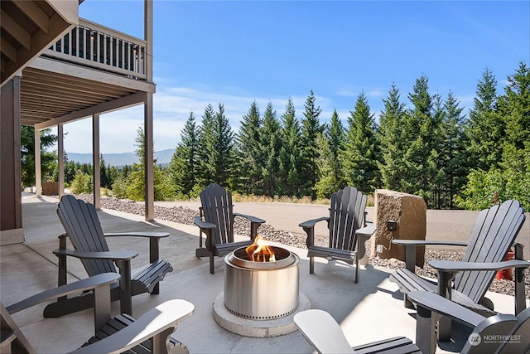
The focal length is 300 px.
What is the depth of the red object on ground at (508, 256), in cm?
340.6
